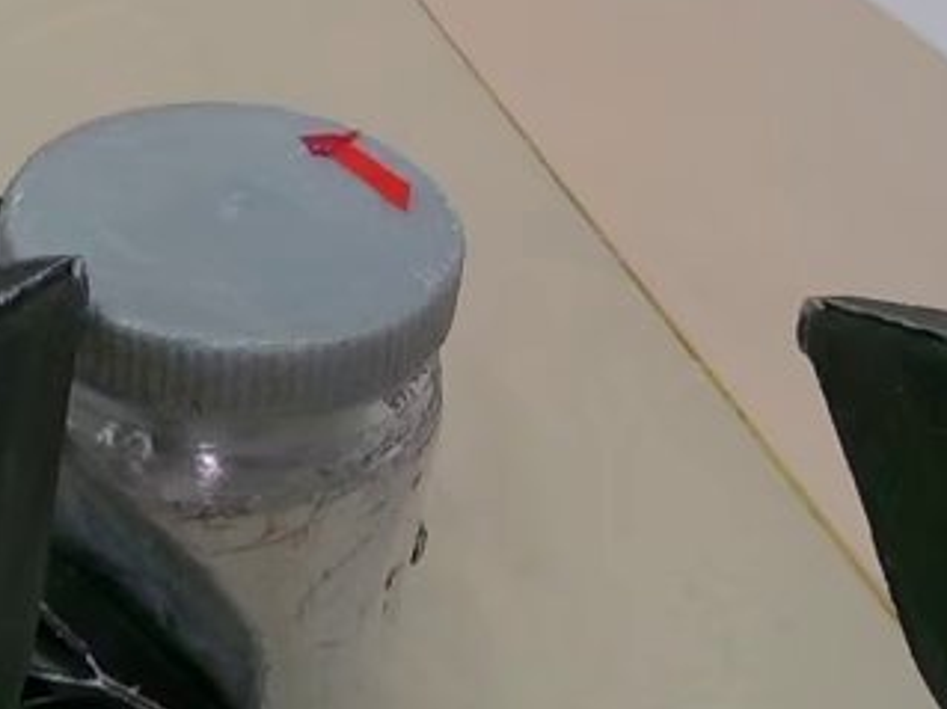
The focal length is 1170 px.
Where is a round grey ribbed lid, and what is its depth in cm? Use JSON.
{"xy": [256, 283], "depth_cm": 11.9}
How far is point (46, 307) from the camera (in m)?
0.089
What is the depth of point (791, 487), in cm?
35.3
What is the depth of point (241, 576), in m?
0.124
